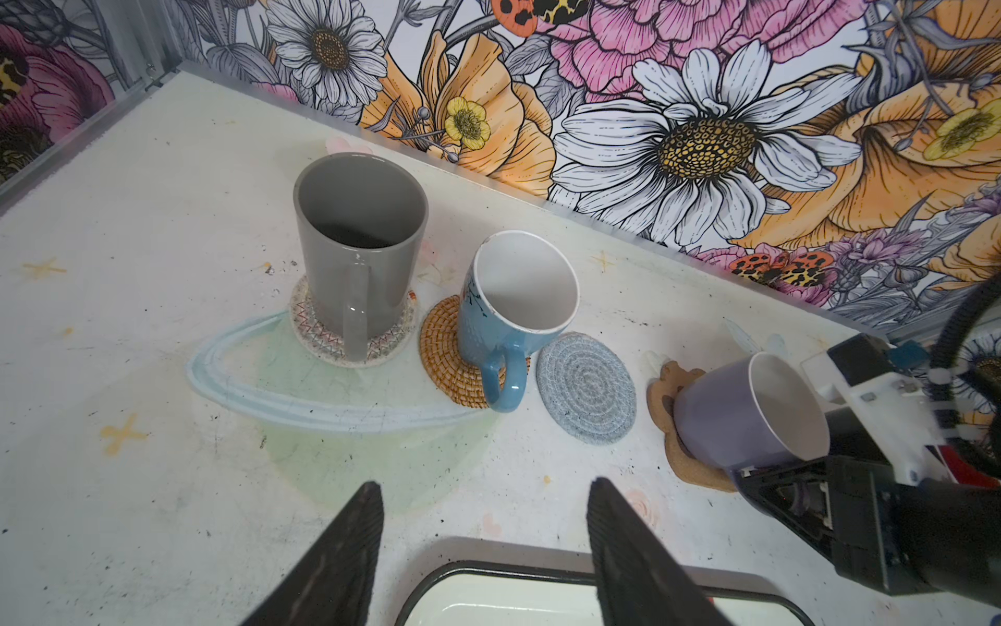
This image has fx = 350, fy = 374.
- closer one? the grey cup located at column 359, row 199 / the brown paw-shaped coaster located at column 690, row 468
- The grey cup, I think.
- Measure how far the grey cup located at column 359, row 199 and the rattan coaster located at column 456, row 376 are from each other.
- approx 15.7 cm
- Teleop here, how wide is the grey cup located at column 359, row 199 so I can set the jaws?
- roughly 7.5 cm
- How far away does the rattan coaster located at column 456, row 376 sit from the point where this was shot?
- The camera is 31.1 cm from the rattan coaster located at column 456, row 376.
